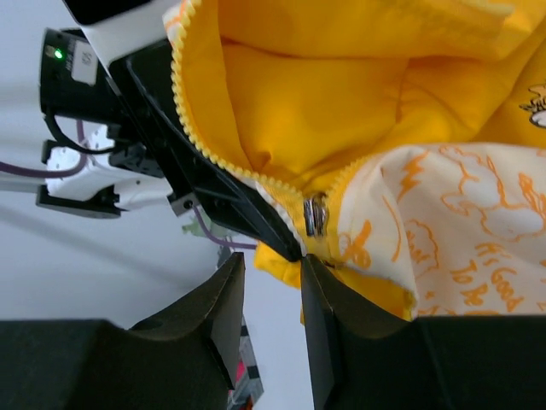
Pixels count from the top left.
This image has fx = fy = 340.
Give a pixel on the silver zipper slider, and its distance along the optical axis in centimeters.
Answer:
(316, 214), 14 cm
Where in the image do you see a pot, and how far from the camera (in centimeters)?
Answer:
not visible
